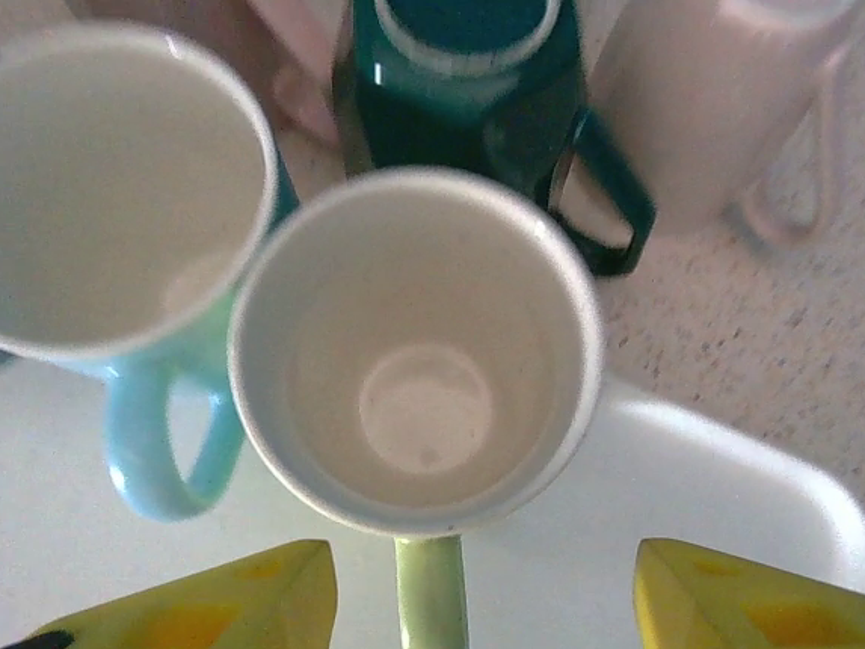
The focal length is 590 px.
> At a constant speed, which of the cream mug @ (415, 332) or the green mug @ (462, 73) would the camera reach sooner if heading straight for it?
the green mug
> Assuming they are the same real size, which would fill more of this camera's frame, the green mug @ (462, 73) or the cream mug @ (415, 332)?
the green mug
